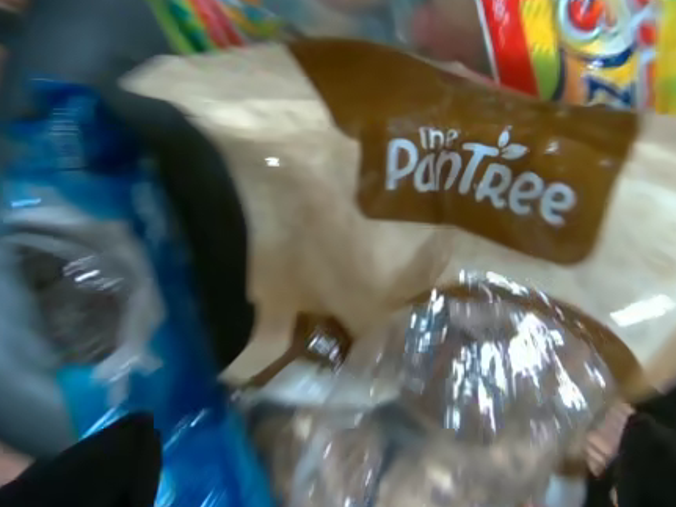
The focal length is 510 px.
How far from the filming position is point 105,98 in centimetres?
16.6

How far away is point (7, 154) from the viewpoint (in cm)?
18.4

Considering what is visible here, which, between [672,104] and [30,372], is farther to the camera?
[30,372]

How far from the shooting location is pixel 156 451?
99mm

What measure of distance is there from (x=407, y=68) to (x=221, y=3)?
0.218 ft

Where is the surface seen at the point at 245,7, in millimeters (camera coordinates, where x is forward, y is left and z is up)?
(151, 26, 71)

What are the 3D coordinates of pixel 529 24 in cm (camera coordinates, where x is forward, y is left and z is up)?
(12.6, -4.9, 5.8)

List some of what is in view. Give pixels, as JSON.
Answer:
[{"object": "paper bag", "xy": [505, 181]}, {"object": "clear-wrapped pack", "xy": [490, 385]}, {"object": "blue packet", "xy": [82, 322]}]

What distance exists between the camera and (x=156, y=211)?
164 millimetres

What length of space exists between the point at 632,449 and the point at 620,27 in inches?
4.04

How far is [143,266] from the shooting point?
0.509 ft

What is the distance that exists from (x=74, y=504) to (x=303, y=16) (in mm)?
131

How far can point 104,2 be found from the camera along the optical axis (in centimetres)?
16.0

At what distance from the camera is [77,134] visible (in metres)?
0.15

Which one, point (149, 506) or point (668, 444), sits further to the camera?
point (149, 506)

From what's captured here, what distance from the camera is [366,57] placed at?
121 millimetres

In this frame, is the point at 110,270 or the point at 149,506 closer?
the point at 149,506

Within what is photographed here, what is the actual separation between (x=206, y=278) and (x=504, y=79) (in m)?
0.12
